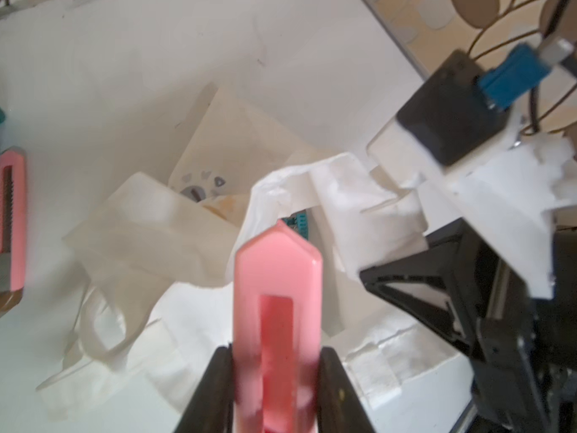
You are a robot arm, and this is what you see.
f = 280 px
[INFO] range to the pink art knife seen at (277, 300): 8.4 cm
[INFO] range to the spot at (467, 160): 11.3 cm
[INFO] range to the spot at (266, 244): 8.2 cm
[INFO] range to the spot at (22, 355): 26.0 cm
